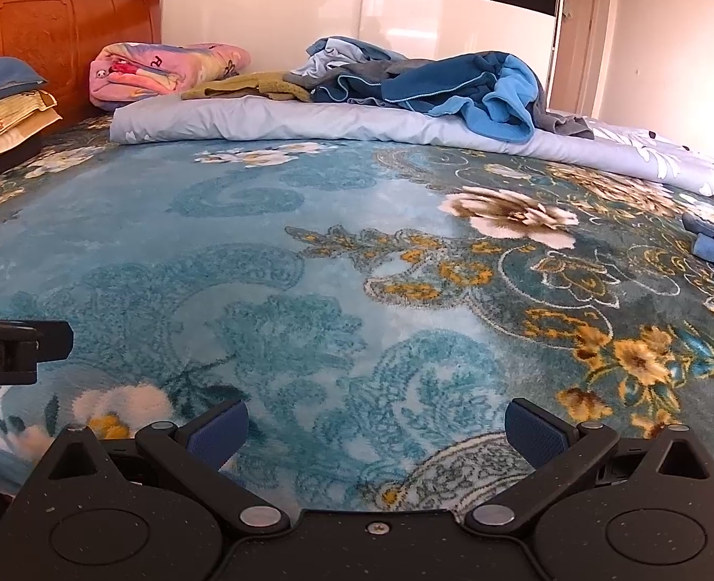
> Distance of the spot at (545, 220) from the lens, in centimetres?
Around 39 centimetres.
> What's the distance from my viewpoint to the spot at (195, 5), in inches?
I'd estimate 62 inches.
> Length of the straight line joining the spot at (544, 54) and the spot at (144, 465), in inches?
91 inches
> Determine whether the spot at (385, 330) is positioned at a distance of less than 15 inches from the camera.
yes
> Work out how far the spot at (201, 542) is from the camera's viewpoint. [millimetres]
Estimated at 47 millimetres.
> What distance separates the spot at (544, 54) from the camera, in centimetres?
167 centimetres or so.
